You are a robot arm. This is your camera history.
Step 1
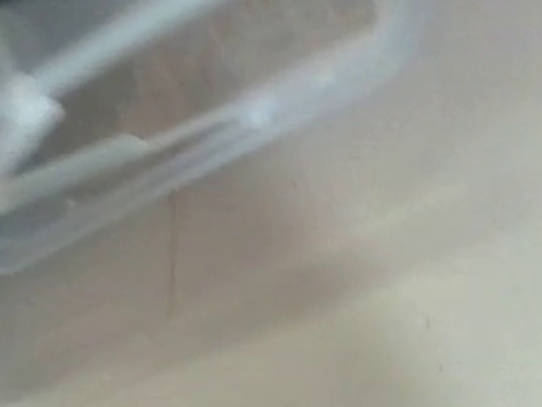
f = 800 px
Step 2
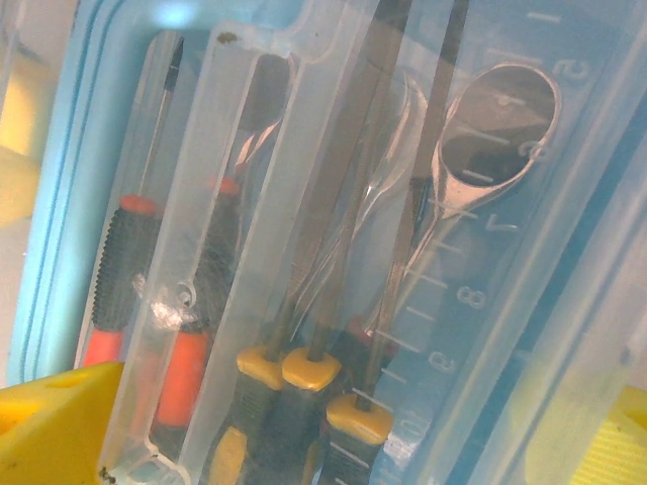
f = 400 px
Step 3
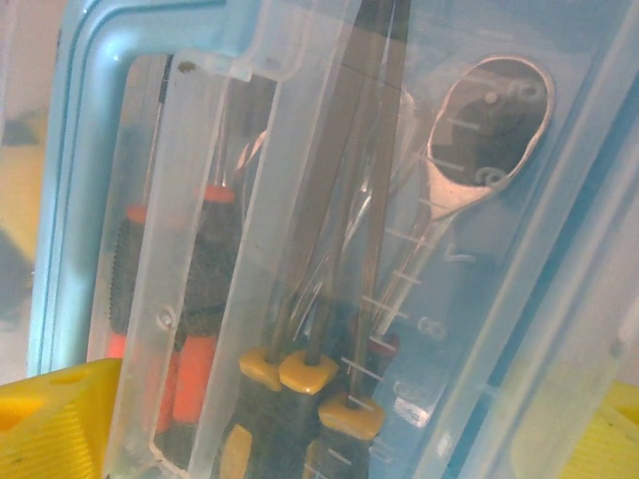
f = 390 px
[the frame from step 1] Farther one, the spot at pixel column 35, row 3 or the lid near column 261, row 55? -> Probably the lid near column 261, row 55.
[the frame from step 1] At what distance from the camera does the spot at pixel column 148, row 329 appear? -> 0.277 meters, roughly.
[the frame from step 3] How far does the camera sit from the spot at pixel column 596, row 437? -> Depth: 0.066 meters.
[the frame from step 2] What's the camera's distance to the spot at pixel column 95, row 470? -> Approximately 0.077 meters.
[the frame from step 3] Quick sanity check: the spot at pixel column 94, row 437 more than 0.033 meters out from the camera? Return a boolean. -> true
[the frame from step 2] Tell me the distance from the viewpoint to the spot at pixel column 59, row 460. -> 0.067 meters.
